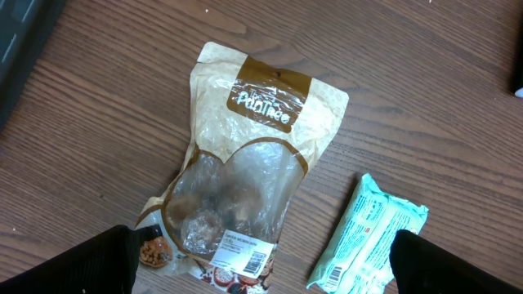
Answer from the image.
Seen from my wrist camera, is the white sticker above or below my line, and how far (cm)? 12.1 cm down
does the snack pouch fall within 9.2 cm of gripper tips no
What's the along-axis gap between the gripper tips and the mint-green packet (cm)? 12.2 cm
